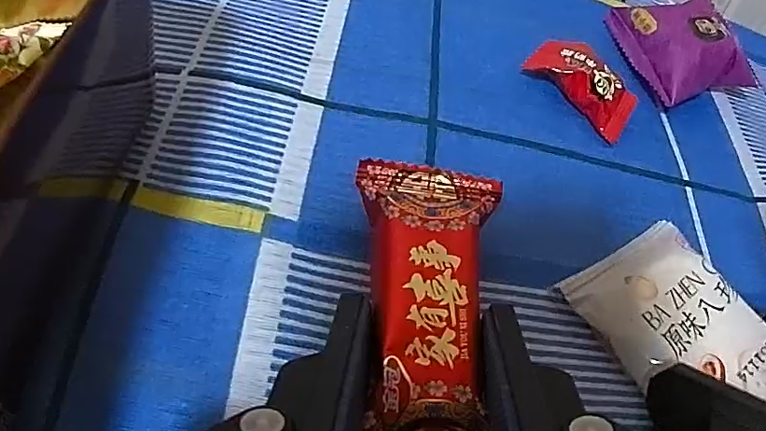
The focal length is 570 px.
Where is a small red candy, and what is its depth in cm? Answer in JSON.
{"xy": [579, 85], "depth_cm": 19.4}
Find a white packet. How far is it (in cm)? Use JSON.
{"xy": [683, 312], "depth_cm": 13.6}
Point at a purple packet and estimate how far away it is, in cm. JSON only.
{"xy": [683, 46], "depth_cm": 21.5}
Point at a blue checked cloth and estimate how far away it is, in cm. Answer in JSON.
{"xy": [203, 354], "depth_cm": 11.4}
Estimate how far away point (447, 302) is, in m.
0.117
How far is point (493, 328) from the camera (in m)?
0.110
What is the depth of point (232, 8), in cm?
18.8
